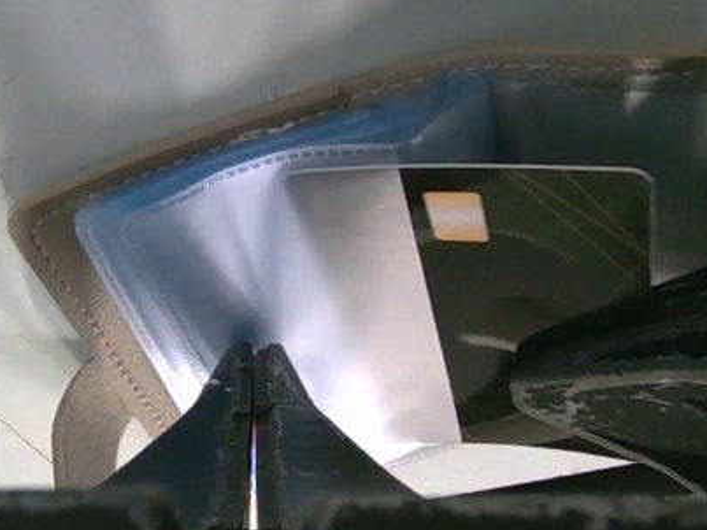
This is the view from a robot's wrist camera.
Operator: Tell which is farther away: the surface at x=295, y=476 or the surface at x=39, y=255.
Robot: The surface at x=39, y=255.
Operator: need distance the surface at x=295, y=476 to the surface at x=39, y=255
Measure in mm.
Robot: 72mm.
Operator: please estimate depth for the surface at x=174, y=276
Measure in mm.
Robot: 134mm.
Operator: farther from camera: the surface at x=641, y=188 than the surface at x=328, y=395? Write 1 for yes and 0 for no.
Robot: 0
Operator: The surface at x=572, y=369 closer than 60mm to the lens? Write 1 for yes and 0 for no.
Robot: 0
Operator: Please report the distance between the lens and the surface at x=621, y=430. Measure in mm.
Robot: 139mm.
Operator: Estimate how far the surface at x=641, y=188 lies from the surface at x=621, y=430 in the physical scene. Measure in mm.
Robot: 44mm.
